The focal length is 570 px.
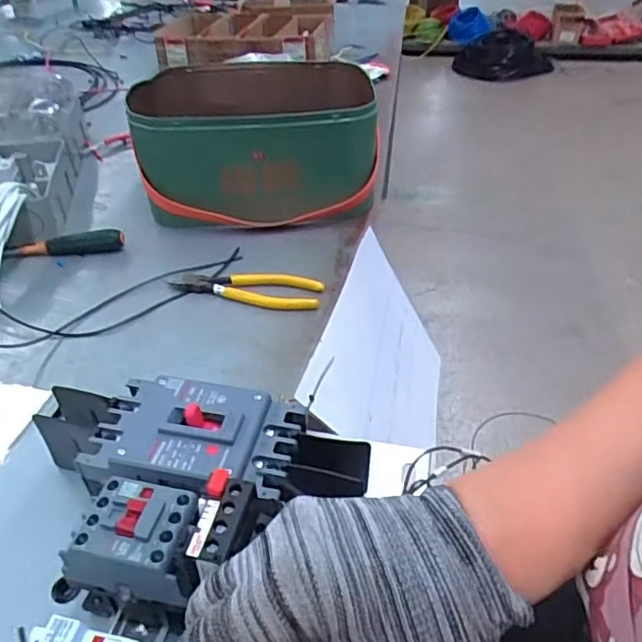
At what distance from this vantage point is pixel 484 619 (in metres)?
0.203

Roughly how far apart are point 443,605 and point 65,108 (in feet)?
2.847

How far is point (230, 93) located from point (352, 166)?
240 millimetres

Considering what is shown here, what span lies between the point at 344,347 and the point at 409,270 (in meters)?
1.158

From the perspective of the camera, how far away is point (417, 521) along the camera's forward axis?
219mm

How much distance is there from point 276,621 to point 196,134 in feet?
1.801

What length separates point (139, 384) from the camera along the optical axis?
0.406 metres

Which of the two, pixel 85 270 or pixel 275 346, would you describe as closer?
pixel 275 346

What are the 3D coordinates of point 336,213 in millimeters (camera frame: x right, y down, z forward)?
(20, -134, 711)

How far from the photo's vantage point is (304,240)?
672 millimetres

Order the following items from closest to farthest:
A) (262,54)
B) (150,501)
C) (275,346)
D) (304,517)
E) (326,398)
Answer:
(304,517)
(150,501)
(326,398)
(275,346)
(262,54)

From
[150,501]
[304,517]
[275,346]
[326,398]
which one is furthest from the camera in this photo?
[275,346]

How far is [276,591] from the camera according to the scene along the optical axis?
190 millimetres

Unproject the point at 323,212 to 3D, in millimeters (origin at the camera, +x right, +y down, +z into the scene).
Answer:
(3, -135, 703)

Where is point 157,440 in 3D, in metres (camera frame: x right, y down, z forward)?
(-0.102, 0.074, 0.353)

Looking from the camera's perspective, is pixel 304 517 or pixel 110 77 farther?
pixel 110 77

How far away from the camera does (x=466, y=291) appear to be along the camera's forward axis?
166.0cm

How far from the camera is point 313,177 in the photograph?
2.254ft

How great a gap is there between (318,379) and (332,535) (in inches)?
10.12

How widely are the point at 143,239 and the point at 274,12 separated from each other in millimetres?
780

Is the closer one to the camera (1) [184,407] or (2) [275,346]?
(1) [184,407]

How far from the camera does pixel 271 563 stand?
0.198m

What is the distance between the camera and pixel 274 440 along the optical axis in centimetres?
36.5
